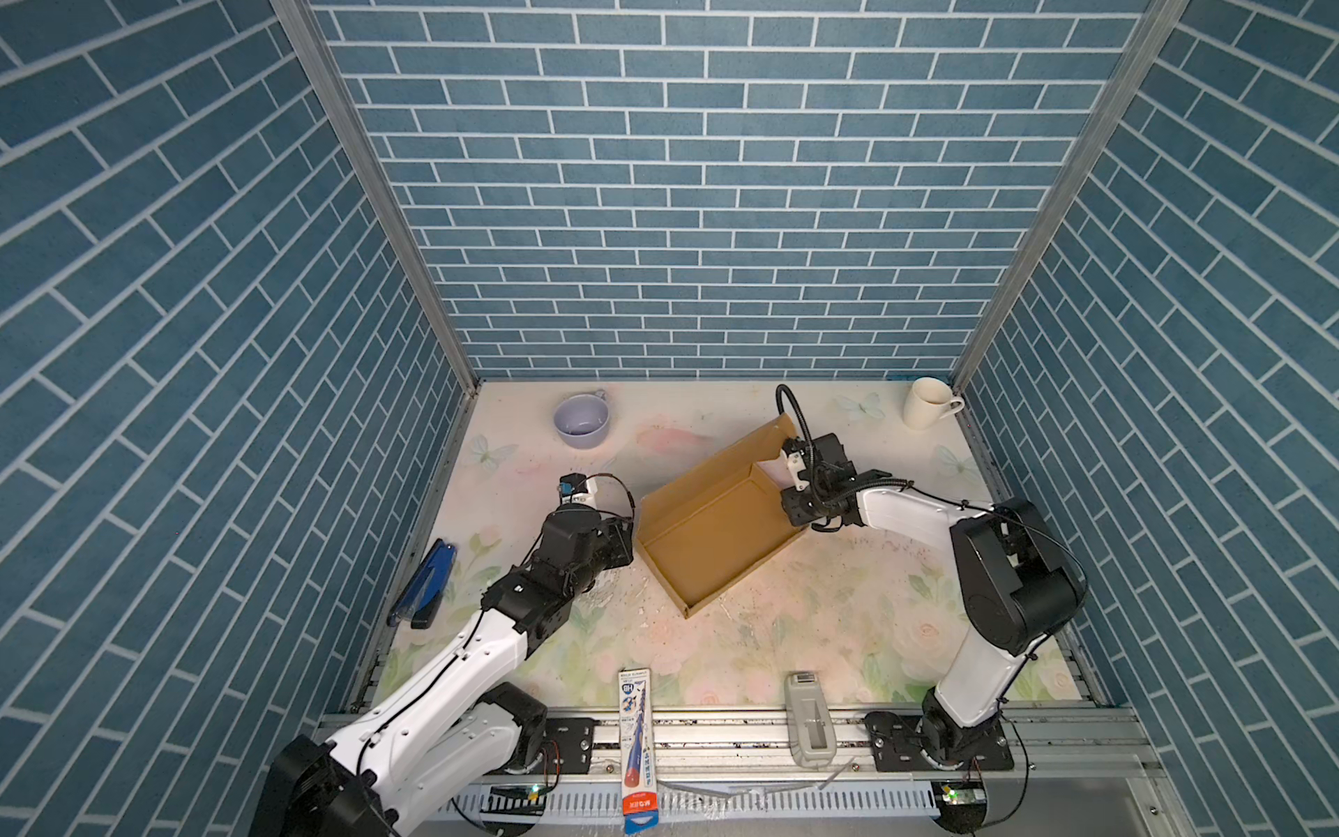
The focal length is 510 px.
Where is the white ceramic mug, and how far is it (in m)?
(930, 400), 1.084 m
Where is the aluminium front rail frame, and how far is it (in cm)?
(1072, 778), 75.8 cm
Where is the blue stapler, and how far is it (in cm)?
(418, 603), 87.3 cm
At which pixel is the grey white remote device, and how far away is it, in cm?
(814, 744), 72.5 cm
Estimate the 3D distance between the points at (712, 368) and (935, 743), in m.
0.858
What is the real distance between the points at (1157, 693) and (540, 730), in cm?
87.2
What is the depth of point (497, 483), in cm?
105.8
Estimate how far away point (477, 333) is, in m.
1.172
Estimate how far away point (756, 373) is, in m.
1.274
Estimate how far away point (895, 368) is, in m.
1.258
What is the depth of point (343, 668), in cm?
82.3
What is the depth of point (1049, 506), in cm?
97.2
